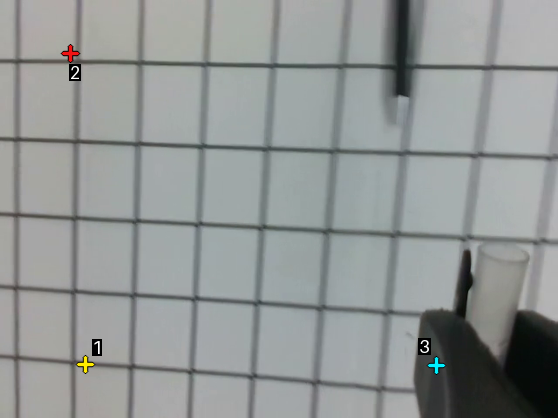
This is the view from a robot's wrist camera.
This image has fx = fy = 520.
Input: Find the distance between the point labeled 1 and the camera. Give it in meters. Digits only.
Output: 0.350
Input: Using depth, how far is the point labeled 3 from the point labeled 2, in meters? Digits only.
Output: 0.310
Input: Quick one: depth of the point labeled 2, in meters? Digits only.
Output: 0.327
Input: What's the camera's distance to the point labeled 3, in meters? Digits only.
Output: 0.088
